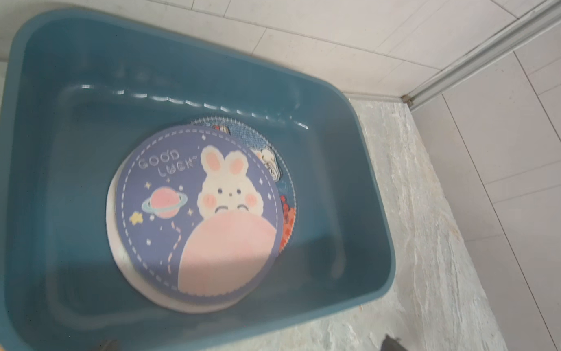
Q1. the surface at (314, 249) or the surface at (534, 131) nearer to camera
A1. the surface at (314, 249)

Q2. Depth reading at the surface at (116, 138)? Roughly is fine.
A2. approximately 25 cm

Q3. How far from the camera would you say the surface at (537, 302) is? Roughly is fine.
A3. approximately 55 cm

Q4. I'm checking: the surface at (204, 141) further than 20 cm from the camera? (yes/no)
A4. yes

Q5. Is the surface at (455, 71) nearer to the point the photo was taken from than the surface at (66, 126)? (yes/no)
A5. no

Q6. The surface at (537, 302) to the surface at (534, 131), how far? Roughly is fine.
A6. approximately 29 cm

